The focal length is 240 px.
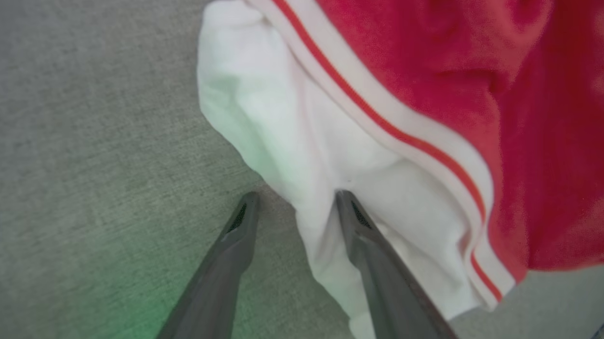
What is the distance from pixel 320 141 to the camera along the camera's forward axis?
3.57 inches

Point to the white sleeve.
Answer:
(282, 121)

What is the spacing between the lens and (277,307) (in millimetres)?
87

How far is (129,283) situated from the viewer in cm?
7.6

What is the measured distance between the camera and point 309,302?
0.09 m

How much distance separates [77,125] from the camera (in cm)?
7.5

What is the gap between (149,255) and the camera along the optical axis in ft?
0.26

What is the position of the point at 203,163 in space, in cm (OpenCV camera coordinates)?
(-3.5, -0.2, 8.2)

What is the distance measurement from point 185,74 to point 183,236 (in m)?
0.06

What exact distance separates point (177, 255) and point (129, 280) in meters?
0.02

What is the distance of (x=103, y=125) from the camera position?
77 millimetres

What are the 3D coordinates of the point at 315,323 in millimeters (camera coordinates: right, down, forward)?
(5, 59, 91)

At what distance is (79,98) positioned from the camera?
7.6 cm

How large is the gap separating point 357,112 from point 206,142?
57 mm

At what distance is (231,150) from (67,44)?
0.07 metres
